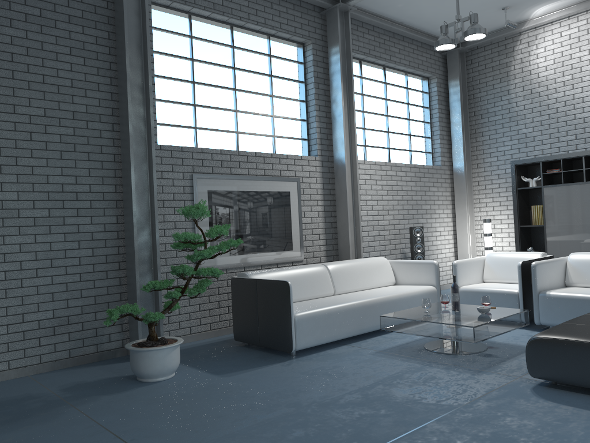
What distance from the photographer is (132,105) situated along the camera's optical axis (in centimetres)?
468

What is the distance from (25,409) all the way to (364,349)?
8.70 ft

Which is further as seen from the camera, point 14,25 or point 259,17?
point 259,17

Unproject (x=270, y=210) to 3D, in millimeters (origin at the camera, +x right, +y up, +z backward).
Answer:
(-285, 124, -5945)

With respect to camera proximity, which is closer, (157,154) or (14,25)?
(14,25)

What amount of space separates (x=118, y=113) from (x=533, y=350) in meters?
4.00

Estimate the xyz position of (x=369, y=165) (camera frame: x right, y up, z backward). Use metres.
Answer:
(1.04, 0.79, -7.16)

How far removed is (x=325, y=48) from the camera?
6700mm

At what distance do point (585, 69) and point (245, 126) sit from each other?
490 cm

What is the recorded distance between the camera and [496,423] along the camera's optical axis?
8.98ft

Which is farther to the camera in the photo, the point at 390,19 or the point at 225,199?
the point at 390,19

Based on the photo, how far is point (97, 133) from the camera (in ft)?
15.3

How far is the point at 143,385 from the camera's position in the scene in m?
3.76

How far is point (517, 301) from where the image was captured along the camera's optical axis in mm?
5080

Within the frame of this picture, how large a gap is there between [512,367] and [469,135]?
17.9 feet

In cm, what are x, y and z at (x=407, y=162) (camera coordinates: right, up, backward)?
(177, 92, -808)

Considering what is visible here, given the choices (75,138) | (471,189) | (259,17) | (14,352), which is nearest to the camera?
(14,352)

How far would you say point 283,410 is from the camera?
308 cm

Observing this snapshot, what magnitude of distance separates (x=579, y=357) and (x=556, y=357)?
5.2 inches

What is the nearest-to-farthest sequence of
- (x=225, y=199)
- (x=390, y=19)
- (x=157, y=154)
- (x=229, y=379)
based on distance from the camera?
(x=229, y=379)
(x=157, y=154)
(x=225, y=199)
(x=390, y=19)

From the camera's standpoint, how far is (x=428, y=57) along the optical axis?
8266 mm

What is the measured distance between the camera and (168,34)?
5.42m

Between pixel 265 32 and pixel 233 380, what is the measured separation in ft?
13.9
